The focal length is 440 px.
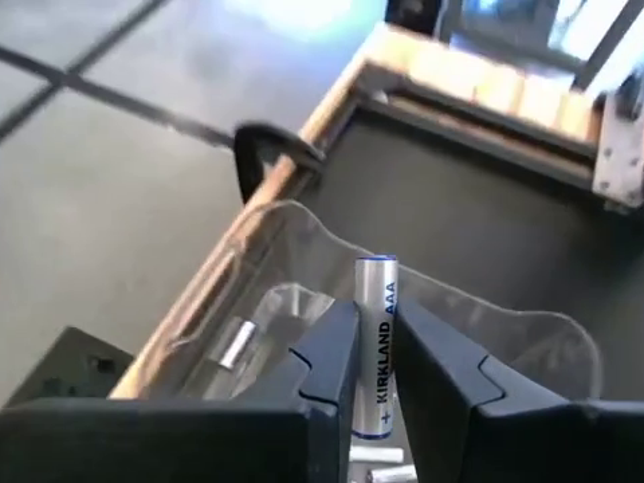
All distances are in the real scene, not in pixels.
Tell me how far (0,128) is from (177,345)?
1653 mm

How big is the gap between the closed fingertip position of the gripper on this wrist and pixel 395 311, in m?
0.011

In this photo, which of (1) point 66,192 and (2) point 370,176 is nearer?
(2) point 370,176

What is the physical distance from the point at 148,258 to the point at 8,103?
89.1 centimetres

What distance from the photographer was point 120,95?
1.685 m

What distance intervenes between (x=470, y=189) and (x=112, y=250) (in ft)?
3.870

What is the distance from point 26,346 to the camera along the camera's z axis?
1167mm

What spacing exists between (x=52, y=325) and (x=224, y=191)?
0.636m

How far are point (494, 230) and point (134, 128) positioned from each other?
1.498 meters

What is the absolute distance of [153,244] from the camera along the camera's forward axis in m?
1.354

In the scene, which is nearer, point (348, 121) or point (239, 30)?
point (348, 121)

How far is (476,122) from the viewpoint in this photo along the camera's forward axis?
52.2 cm

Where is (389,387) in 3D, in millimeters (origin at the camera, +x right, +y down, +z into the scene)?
(16, 35, 103)

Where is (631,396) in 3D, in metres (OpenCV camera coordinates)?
(0.266, 0.134, 0.361)

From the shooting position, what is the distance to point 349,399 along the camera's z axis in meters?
0.079

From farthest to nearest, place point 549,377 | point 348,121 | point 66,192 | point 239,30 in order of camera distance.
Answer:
point 239,30
point 66,192
point 348,121
point 549,377

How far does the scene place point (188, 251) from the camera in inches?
53.18

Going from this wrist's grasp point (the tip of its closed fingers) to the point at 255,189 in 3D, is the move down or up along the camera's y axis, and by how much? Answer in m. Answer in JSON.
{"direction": "up", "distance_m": 0.077}

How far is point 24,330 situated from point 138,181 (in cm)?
56.2

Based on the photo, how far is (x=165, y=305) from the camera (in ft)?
4.114

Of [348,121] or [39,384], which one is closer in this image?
[348,121]

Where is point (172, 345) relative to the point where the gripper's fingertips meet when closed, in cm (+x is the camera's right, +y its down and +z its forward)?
(-13.5, 6.4, 24.6)

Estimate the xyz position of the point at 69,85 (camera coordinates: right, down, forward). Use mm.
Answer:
(-976, -603, 1697)

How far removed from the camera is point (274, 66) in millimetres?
1839

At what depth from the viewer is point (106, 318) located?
1221mm

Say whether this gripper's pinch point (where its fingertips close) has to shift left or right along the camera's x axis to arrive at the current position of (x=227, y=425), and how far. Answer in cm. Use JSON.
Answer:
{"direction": "left", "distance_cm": 2.1}

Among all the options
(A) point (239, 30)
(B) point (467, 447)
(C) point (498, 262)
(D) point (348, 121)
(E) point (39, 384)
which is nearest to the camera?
(B) point (467, 447)
